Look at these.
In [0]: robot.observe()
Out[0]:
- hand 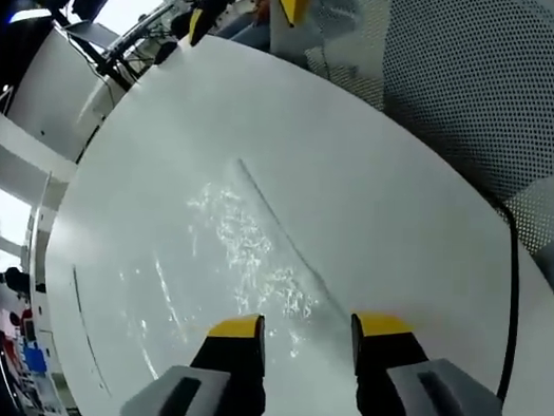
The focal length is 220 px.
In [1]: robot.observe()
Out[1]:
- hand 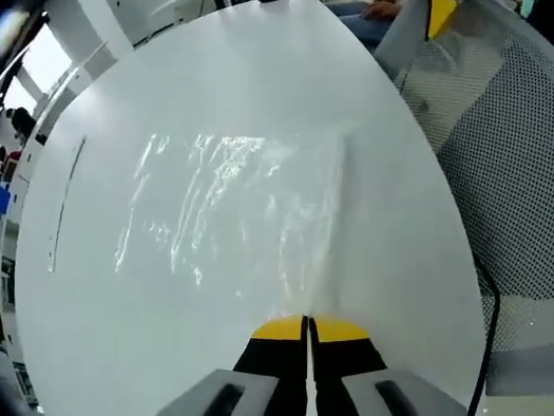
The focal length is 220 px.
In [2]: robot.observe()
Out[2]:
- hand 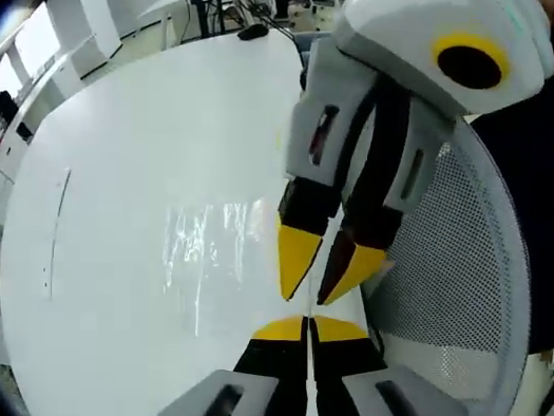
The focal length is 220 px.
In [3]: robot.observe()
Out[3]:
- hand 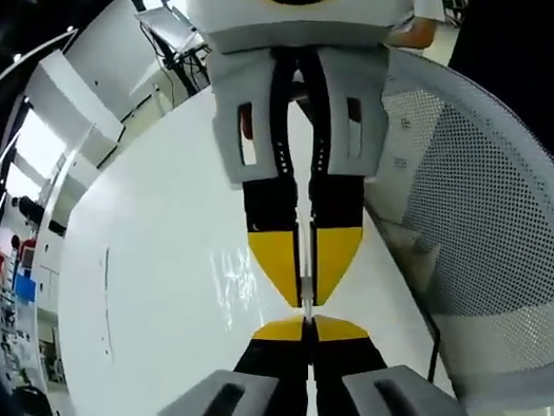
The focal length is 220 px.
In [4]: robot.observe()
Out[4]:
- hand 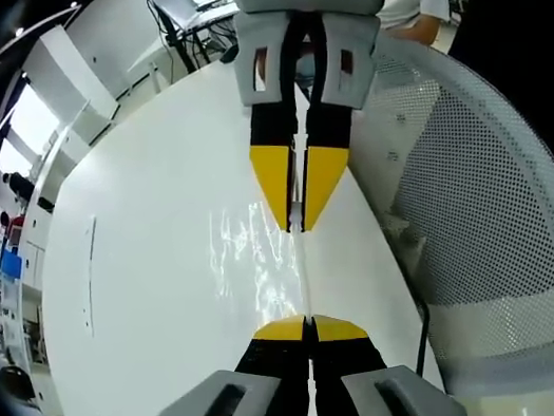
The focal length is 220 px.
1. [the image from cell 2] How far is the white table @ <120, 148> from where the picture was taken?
36.5cm
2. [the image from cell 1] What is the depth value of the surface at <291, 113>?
22.1cm
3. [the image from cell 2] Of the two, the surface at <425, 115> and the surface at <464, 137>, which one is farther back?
The surface at <464, 137>
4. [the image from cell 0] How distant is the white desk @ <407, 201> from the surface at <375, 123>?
7.6cm
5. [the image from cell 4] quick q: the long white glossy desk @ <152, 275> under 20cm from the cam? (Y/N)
N
